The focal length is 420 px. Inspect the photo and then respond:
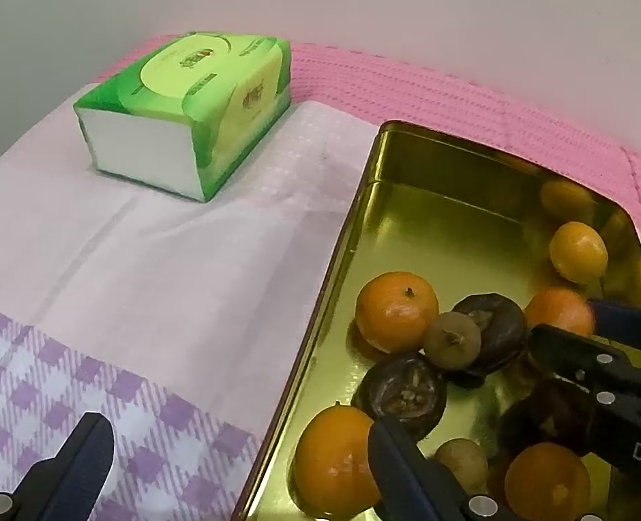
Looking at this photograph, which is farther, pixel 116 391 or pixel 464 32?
pixel 464 32

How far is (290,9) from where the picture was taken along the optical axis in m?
0.41

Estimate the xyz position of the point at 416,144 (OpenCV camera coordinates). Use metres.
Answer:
(0.062, -0.073, 0.252)

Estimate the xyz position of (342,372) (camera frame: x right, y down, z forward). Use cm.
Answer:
(1.1, 5.2, 19.0)

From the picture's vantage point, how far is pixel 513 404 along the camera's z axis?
0.19 metres

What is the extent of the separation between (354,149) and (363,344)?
6.01 inches

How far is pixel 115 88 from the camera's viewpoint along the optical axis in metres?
0.23

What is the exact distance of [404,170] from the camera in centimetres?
26.8

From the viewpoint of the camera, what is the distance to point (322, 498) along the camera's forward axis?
131 mm

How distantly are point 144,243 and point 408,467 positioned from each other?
19.6cm

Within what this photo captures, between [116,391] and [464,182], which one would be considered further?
[464,182]

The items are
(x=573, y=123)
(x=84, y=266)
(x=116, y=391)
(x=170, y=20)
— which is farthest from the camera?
(x=170, y=20)

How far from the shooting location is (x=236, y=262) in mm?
219

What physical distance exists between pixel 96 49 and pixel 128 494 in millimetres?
592

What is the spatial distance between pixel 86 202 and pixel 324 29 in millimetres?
318

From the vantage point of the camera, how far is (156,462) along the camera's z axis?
150 millimetres

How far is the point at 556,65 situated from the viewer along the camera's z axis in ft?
1.17
